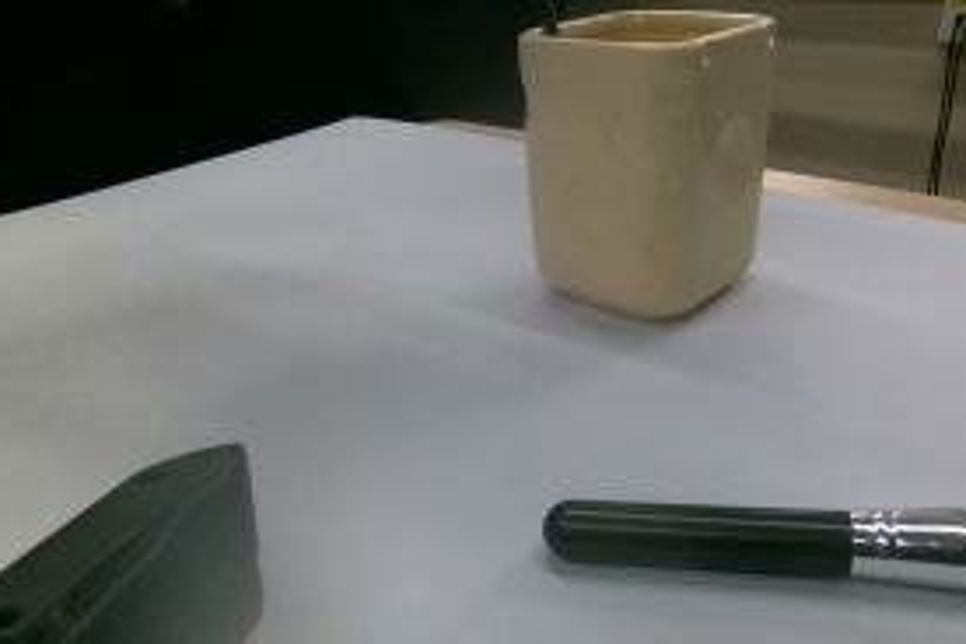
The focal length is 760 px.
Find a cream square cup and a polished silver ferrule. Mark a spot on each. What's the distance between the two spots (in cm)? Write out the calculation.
Cream square cup: at (645, 82), depth ≈ 26.2 cm
Polished silver ferrule: at (936, 533), depth ≈ 18.7 cm
Gap in the image plane ≈ 15.8 cm
Depth gap = 26.2 − 18.7 = 7.5 cm
Straight-line distance = √(gap in the image plane² + depth gap²) = √(15.8² + 7.5²) = 17.5 cm
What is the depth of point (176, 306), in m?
0.368
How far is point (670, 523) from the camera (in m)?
0.199
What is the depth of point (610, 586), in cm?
20.1
